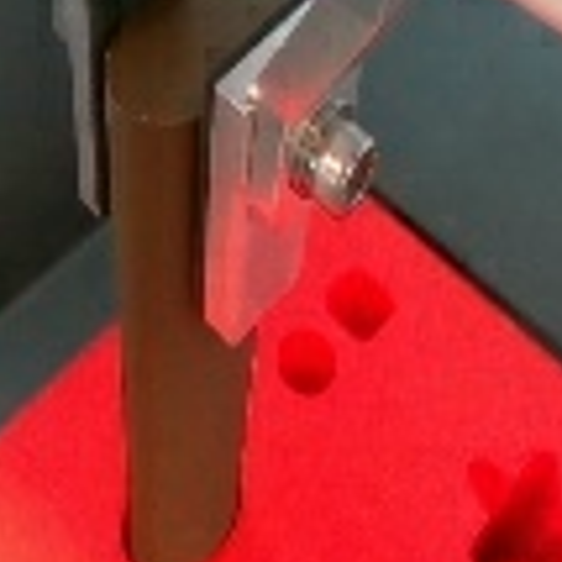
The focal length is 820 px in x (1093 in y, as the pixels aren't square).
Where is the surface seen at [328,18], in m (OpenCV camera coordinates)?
(0.006, -0.027, 0.119)

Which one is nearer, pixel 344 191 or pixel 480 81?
pixel 344 191

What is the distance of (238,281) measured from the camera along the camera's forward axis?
140 mm

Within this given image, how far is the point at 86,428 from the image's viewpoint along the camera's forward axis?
22.4 cm

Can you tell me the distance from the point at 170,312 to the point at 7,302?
16.6 centimetres

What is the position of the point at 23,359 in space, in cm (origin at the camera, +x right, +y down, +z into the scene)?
(-9.4, 2.1, 29.1)

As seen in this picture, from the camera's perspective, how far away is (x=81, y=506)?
212 millimetres

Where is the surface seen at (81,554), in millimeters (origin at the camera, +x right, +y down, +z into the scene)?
(-52, 53, 205)

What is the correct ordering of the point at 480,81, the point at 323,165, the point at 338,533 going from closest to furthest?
the point at 323,165 → the point at 338,533 → the point at 480,81

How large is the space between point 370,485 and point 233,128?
4.88 inches

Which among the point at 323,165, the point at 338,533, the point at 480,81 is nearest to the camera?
the point at 323,165

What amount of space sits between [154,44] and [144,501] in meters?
0.09

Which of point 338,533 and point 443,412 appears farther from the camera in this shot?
point 443,412

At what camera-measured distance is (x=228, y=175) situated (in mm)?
130

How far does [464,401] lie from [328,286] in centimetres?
4.9

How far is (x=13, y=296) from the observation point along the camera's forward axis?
0.30 m

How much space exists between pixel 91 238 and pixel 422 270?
131mm

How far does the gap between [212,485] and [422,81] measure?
0.648 ft

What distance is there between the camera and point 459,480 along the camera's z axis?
23.4cm

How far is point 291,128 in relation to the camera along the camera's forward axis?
0.12m

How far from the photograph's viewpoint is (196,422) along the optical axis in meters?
0.18

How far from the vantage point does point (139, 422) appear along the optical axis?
6.94 inches
